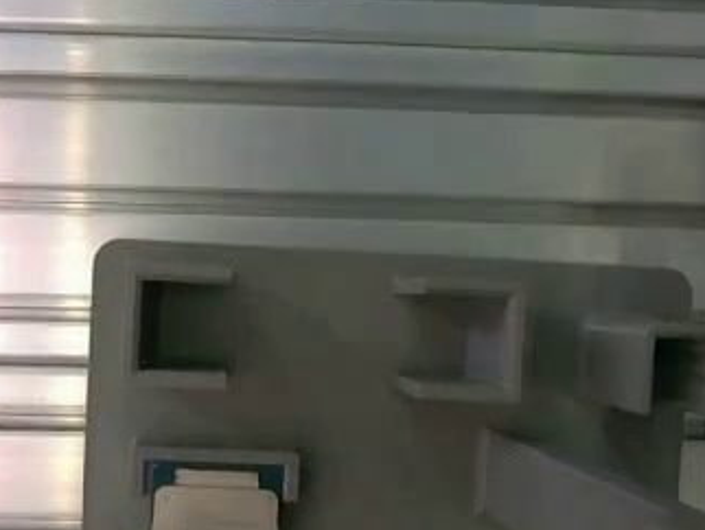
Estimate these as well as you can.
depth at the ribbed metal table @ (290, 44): 32 cm
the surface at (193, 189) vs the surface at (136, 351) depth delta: 5 cm
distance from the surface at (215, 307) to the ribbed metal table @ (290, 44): 10 cm
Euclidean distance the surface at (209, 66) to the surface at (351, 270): 9 cm
